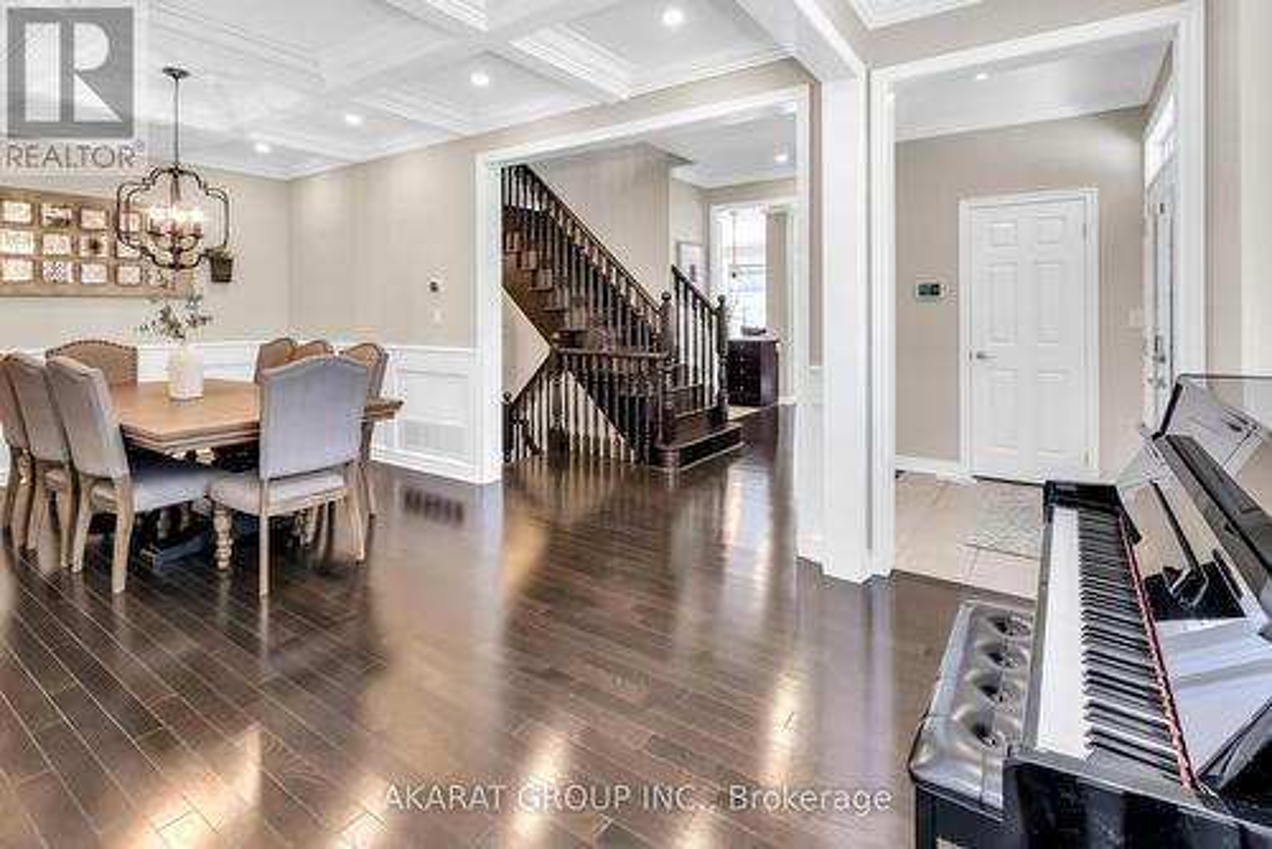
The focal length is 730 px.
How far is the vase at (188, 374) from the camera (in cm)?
418.8
